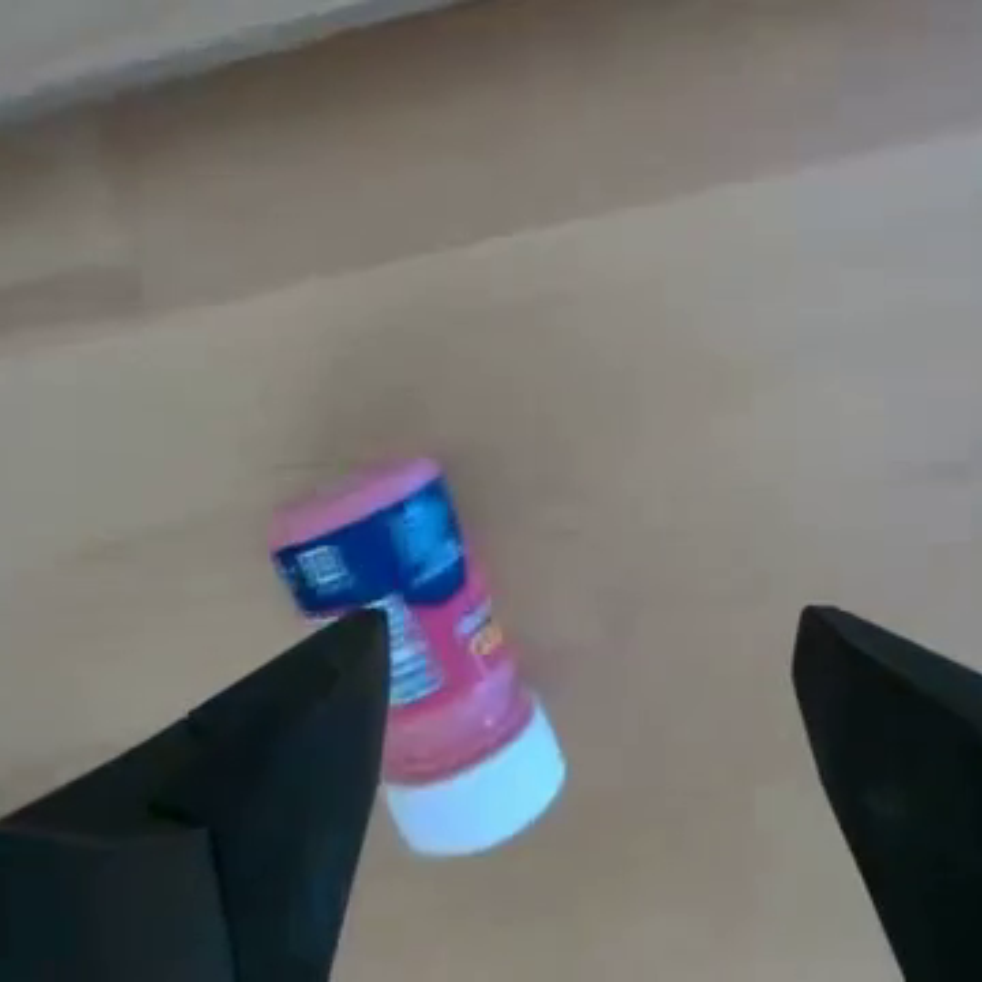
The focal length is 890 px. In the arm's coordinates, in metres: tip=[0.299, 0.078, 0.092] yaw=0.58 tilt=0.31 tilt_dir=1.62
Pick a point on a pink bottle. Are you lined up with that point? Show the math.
Pink bottle: at (418, 650)
Spot straight below the gripper: (479, 549)
Gap right in the picture: about -0.015 m
Gap up in the picture: about -0.016 m
Picture right, in the arm's axes = (cos(yaw), sin(yaw)) = (cos(0.58), sin(0.58)) = (0.836, 0.548)
Picture up, in the arm's axes = (-sin(yaw), cos(yaw)) = (-0.548, 0.836)
Move = gap right * picture right + gap up * picture up = -0.015 * (0.836, 0.548) + (-0.016) * (-0.548, 0.836) = (-0.004, -0.022) m
Target = tip + move = (0.299, 0.078) + (-0.004, -0.022) = (0.295, 0.056) m
Length of the move = sqrt((-0.004)^2 + (-0.022)^2) = 0.022 m
Lined up (within 0.02 m)? 0.022 >= 0.02, so no
